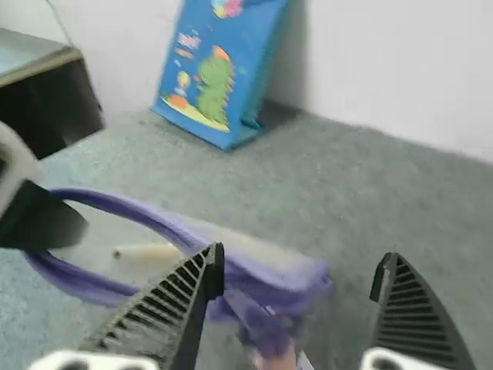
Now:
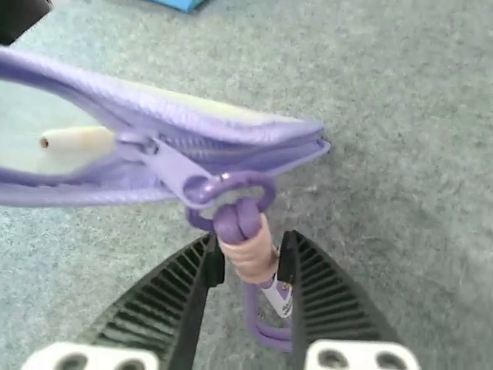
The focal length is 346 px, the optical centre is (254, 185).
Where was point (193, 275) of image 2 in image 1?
on the gripper
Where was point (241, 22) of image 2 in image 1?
[267, 166]
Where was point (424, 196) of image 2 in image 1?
hidden
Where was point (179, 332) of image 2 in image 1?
on the gripper
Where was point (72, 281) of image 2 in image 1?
out of view
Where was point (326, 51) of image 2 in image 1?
[335, 202]
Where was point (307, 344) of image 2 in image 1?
on the gripper
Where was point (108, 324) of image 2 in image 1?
on the gripper
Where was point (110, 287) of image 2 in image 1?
out of view
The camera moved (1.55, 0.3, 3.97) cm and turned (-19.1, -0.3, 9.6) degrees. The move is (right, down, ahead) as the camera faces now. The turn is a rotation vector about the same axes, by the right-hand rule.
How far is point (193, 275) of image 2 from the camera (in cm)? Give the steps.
Match in image 1: it moves with the camera, so can't triangulate
Depth by eye ≈ 10.9 cm
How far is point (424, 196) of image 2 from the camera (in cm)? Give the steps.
Match in image 1: hidden, so can't triangulate
Depth by eye ≈ 22.7 cm
